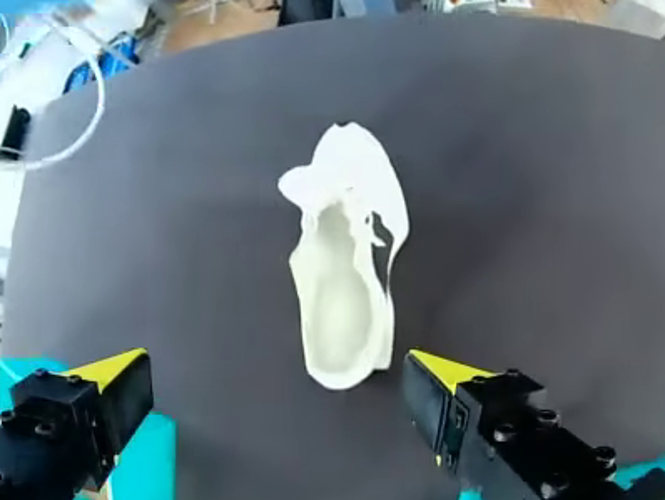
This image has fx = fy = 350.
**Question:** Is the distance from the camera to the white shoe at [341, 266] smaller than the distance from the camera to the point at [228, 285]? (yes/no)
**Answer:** Yes

